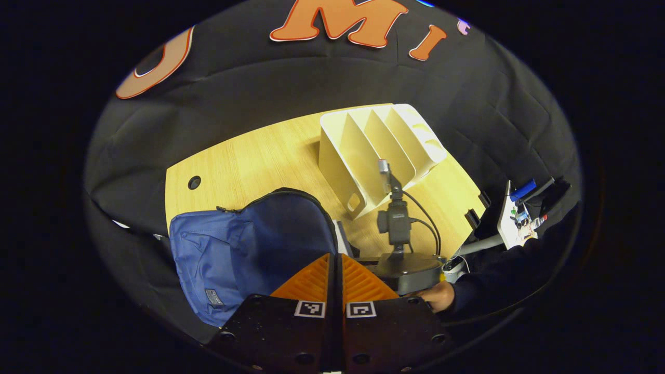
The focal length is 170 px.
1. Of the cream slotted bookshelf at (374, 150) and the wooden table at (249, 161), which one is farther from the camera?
The wooden table.
